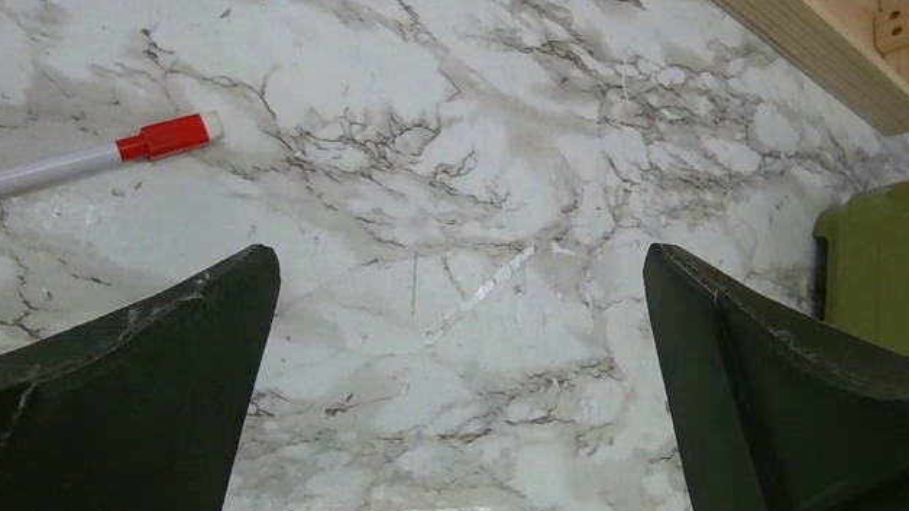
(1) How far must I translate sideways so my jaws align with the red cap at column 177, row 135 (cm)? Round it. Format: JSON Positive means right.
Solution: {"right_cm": -12}
